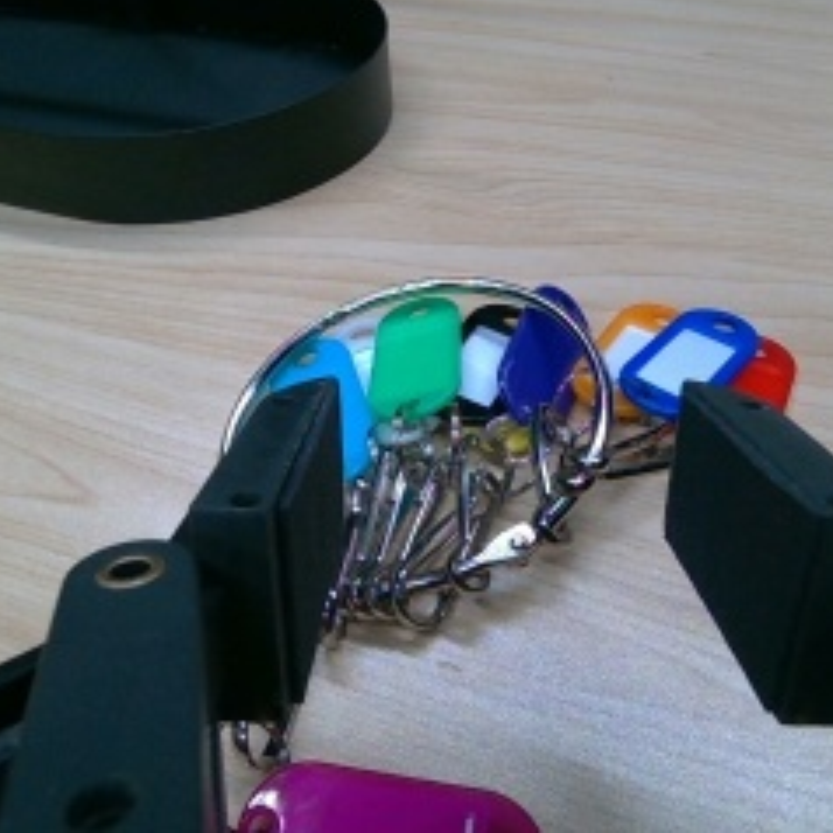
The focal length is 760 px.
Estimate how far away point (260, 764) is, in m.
0.126
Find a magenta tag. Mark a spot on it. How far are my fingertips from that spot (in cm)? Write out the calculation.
Where the fingertips would meet: at (506, 457), depth ~ 11.2 cm
Magenta tag: at (383, 799), depth ~ 11.6 cm
Forward = object depth - fingertip depth = 11.6 - 11.2 = 0.4 cm
Right of the fingertips ~ -1.9 cm
Down from the fingertips ~ 5.3 cm
Distance = sqrt(forward**2 + right**2 + down**2) = sqrt(0.4**2 + (-1.9)**2 + 5.3**2) = 5.6 cm
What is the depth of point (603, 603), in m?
0.148
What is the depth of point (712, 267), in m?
0.223
